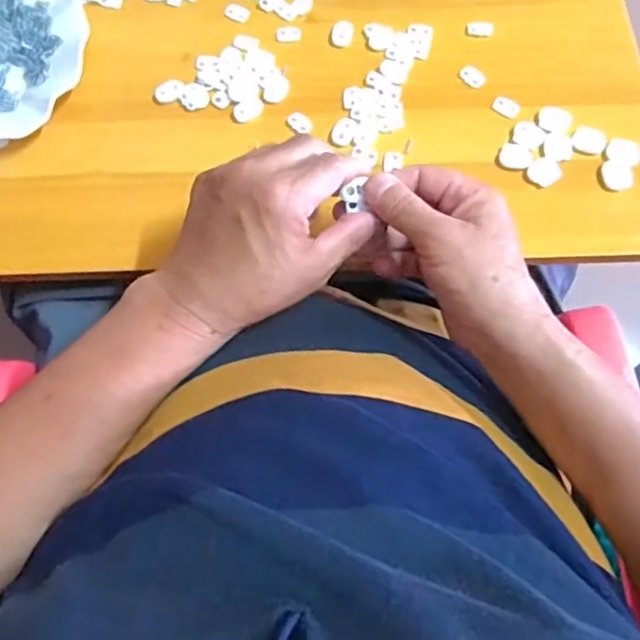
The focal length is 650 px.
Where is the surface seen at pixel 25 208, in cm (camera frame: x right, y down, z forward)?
(-21.4, -8.4, 47.1)

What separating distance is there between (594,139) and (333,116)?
7.53 inches

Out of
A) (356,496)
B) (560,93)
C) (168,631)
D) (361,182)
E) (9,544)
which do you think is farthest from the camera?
(560,93)

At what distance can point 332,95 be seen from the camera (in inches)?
18.61

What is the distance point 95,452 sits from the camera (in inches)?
13.88

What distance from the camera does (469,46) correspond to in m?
0.483

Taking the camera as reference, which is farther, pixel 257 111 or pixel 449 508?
pixel 257 111

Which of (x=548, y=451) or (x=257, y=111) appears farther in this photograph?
(x=257, y=111)

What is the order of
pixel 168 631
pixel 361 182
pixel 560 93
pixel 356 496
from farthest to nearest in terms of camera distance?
pixel 560 93 > pixel 361 182 > pixel 356 496 > pixel 168 631

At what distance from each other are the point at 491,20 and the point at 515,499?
1.220ft

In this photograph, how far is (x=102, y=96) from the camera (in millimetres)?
489

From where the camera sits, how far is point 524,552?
0.282m

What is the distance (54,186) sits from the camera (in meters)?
0.479

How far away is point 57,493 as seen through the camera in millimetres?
347

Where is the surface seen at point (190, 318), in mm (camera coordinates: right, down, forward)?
(-70, -4, 356)

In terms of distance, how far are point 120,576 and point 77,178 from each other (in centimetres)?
32.1

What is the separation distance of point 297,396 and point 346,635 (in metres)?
0.125

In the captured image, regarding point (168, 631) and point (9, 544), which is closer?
point (168, 631)

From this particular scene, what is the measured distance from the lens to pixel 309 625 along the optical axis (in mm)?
218

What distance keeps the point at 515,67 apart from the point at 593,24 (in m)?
0.077

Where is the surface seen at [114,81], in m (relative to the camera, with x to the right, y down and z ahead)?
(-0.162, -0.190, 0.492)

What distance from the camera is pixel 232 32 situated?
49.3cm

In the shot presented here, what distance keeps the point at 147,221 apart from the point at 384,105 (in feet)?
0.635
